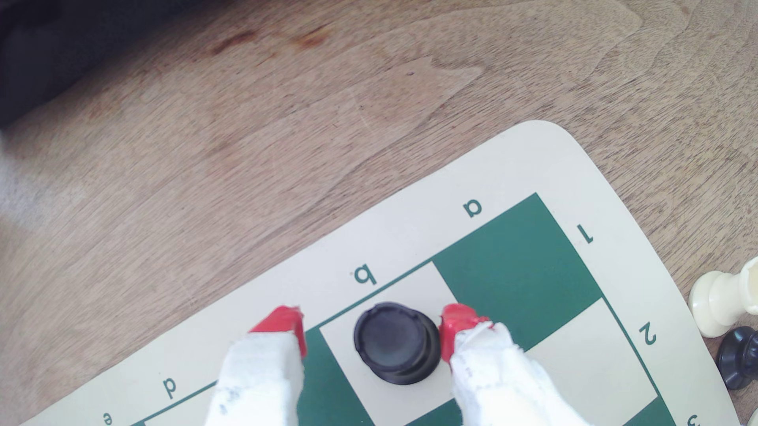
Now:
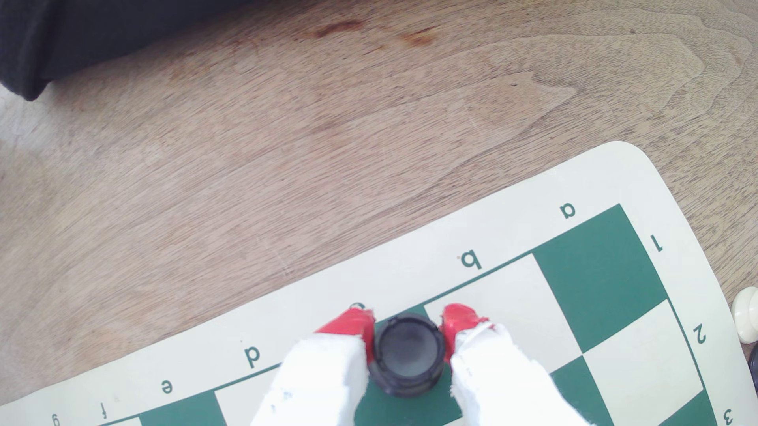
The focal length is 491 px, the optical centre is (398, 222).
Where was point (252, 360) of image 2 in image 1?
[170, 391]
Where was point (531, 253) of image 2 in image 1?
[431, 262]
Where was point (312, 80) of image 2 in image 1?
[208, 101]
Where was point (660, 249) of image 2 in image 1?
[589, 240]
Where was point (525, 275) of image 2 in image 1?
[426, 286]
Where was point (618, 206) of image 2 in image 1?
[535, 196]
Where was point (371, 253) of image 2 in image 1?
[265, 276]
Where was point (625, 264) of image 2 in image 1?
[546, 262]
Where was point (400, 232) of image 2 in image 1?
[292, 251]
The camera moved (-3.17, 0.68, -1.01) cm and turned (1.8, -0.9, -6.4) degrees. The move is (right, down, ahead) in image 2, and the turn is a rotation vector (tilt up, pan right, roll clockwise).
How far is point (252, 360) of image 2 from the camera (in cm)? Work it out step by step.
In image 1: (170, 391)
Lens distortion: too large to triangulate
Estimated depth ≈ 14.5 cm
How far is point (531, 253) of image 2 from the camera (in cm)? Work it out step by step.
In image 1: (431, 262)
Lens distortion: small
Corrected for the turn = (431, 262) rotated by (-1.8, 0.9, 6.4) degrees = (433, 281)
Shift in x = 433 − 531 = -98 px
Pixels from centre = 433 − 398 = 35 px
Depth = (focal length × move right − pixels from centre × move ahead) / shift = (491 × (-3.17) − 35 × (-1.01)) / (-98) = (-1556.47 − (-35.35)) / (-98) = -1521.12 / (-98) = 15.5 cm
